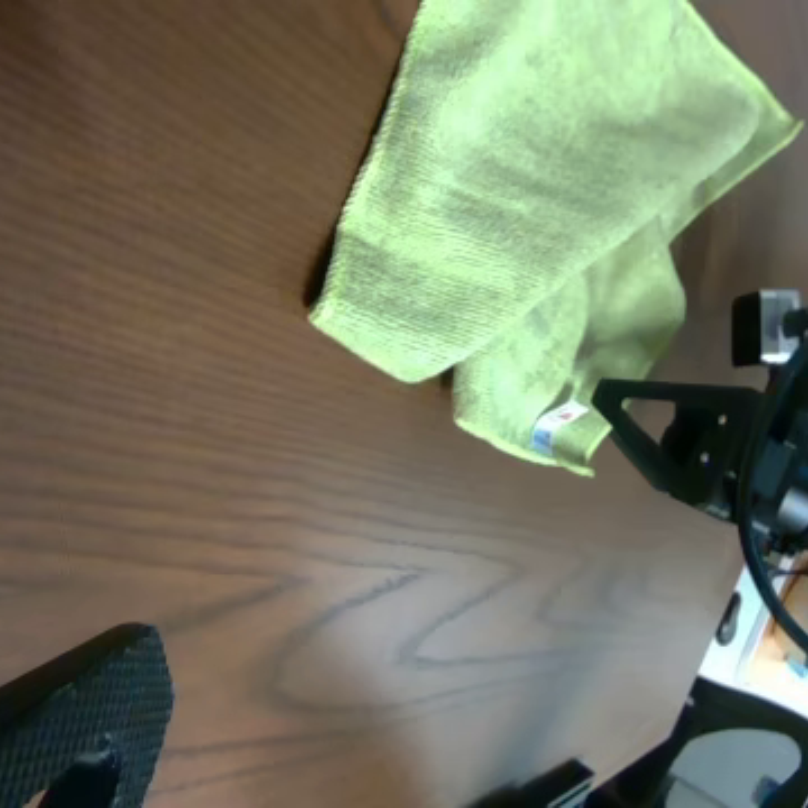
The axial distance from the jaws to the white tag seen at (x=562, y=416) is 0.268 metres.
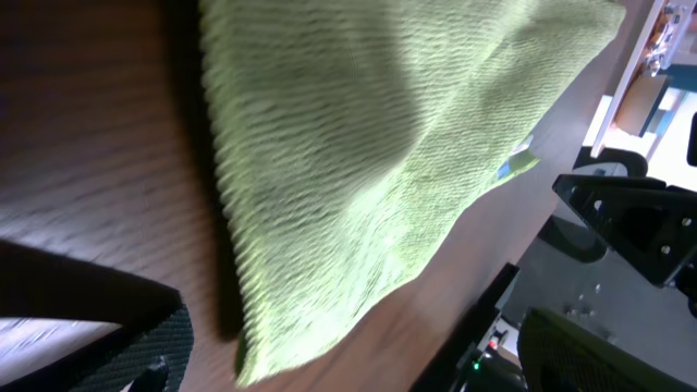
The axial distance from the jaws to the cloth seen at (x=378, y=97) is 0.039 metres.
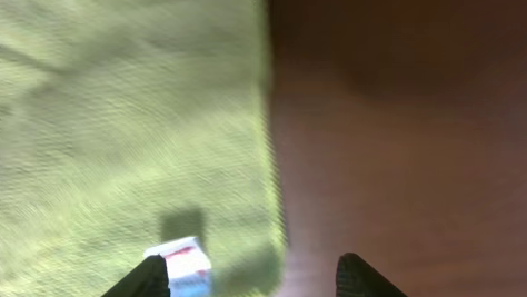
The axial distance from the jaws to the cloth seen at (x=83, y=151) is 0.074 metres.
